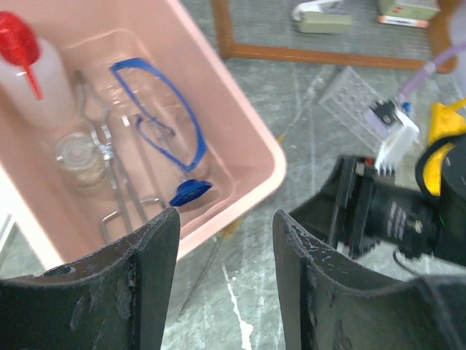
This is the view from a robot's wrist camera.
1. From the gripper's fingertips, what is the position of the red-capped wash bottle, in inches? Axes: x right, y down, z forward.
[-6.7, -4.5, 4.2]
